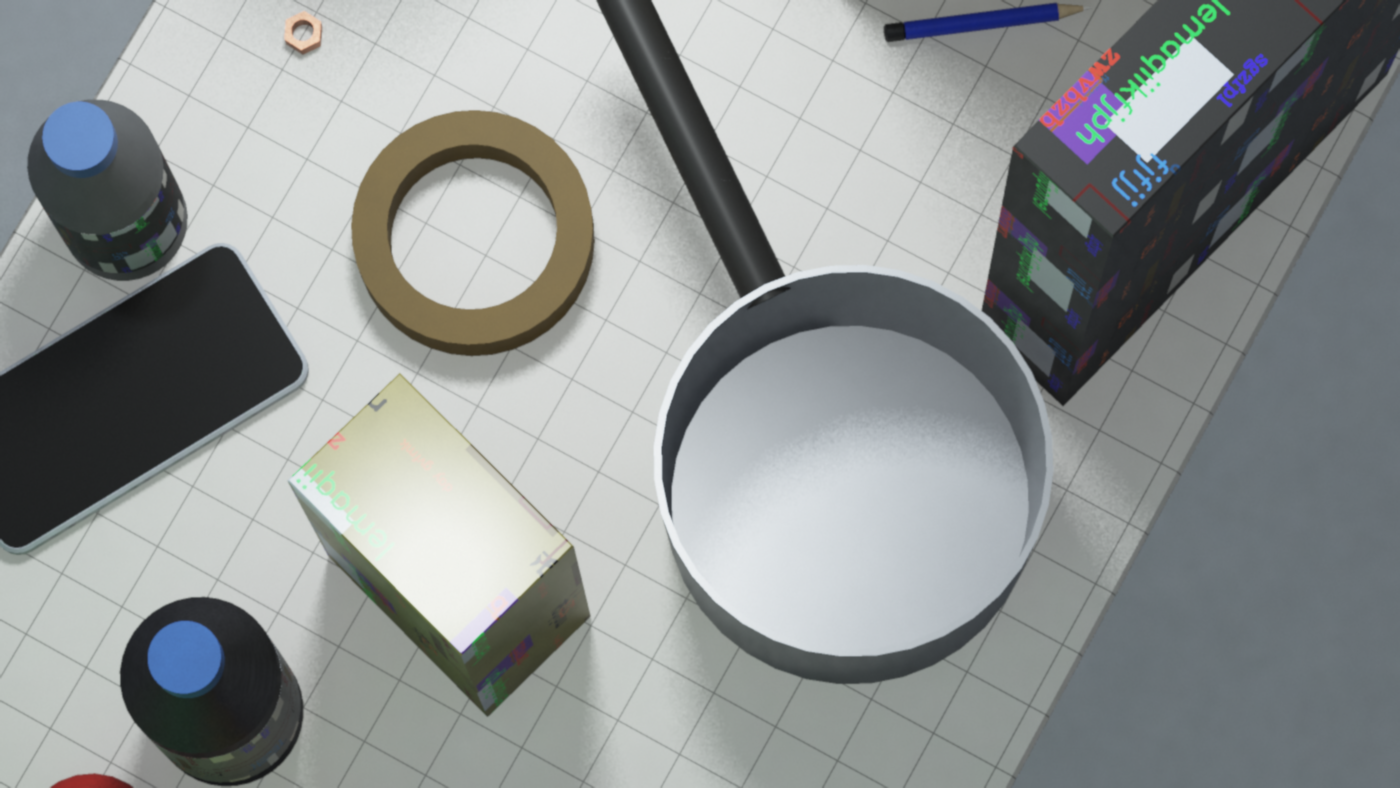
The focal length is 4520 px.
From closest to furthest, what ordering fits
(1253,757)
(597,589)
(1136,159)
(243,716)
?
(1136,159) → (243,716) → (597,589) → (1253,757)

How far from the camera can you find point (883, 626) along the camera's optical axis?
199.7cm

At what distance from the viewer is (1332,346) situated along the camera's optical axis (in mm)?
2928

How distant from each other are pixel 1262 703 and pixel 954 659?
91.9cm

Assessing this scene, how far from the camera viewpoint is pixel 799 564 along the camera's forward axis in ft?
6.572

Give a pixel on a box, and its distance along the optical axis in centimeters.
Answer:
(443, 544), 183.4 centimeters

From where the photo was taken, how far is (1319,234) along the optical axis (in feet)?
9.658

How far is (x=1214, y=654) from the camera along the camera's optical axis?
2886 mm

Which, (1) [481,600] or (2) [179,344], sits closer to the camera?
(1) [481,600]

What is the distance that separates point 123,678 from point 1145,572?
113.8 centimetres

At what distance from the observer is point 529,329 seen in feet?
6.587

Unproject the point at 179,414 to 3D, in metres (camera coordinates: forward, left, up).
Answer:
(2.018, 0.233, -0.009)

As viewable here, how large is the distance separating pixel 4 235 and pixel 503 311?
1020 mm

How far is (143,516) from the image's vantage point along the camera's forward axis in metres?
2.017

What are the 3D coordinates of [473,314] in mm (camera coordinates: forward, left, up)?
(2009, 101, 35)

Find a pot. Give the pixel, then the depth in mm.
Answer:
(835, 436), 2015 mm

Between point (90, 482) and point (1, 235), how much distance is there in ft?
3.198

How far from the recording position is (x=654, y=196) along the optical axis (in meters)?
2.045

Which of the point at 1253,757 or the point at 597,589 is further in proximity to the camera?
the point at 1253,757
